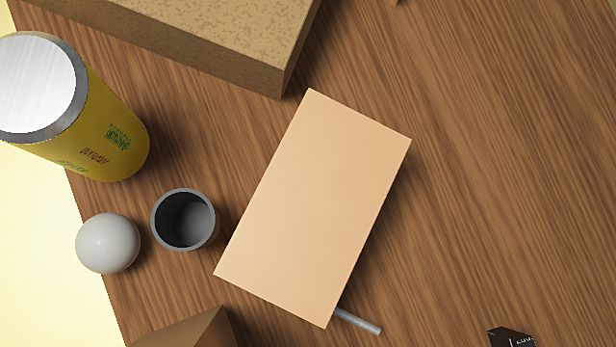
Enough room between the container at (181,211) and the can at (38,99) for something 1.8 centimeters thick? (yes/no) Yes
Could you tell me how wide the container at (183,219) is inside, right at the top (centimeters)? 3.3 centimeters
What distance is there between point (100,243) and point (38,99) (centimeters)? 11.2 centimeters
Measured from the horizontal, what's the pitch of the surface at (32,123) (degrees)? 0 degrees
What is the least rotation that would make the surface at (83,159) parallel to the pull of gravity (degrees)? 0 degrees
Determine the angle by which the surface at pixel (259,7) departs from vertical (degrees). 90 degrees
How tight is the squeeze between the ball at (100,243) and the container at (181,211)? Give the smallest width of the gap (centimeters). 1.6 centimeters
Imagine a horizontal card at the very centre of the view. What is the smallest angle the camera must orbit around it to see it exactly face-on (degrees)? 10 degrees
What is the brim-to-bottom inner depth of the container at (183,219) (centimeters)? 5.2 centimeters
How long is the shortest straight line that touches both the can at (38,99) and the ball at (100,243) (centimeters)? 2.2 centimeters
